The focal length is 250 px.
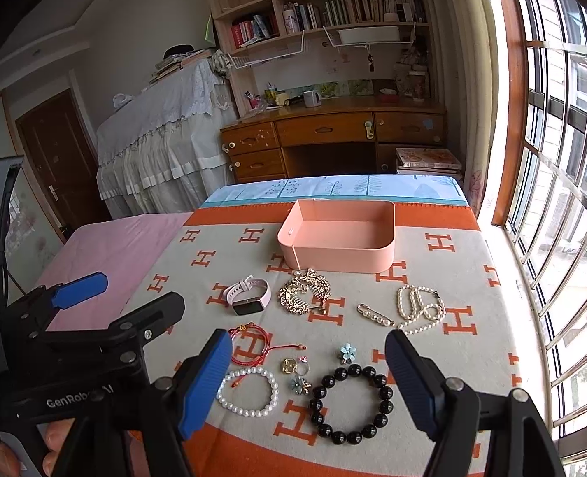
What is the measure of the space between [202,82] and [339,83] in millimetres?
860

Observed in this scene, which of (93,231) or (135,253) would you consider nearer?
(135,253)

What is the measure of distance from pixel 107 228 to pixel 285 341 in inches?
55.37

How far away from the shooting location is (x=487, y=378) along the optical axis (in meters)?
0.183

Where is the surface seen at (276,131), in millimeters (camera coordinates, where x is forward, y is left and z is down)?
(1239, 97, -566)

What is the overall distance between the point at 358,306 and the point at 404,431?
0.549 ft

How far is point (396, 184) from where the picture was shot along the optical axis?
0.536 meters

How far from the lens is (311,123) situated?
3.787 ft

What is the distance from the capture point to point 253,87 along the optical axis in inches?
59.90

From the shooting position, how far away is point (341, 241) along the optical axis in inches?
16.37

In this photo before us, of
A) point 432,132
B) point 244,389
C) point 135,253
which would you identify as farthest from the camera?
point 432,132

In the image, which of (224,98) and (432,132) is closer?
(432,132)

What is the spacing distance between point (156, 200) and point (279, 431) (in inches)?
70.89

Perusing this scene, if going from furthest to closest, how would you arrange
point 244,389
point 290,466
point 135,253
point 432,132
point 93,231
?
point 93,231
point 432,132
point 135,253
point 244,389
point 290,466

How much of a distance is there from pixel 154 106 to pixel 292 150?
1.084 metres

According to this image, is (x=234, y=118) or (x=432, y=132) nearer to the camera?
(x=432, y=132)

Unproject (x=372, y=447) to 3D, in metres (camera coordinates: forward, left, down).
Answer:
(0.171, -0.074, 0.199)

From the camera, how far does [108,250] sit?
0.957 metres

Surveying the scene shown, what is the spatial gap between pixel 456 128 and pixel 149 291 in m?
1.232

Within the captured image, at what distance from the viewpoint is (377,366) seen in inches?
9.44

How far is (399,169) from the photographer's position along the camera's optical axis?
896mm

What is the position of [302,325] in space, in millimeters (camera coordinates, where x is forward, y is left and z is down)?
(308, -11, 111)

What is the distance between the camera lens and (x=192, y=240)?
54.4 cm
